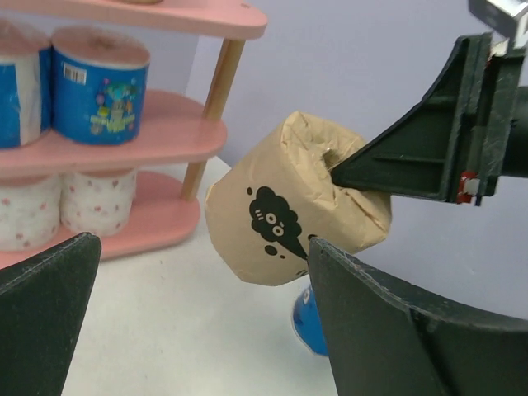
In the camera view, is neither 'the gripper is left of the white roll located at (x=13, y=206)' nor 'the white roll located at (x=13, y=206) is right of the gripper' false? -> no
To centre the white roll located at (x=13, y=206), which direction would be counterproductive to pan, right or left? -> right
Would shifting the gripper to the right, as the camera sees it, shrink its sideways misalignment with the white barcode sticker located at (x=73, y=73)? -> no
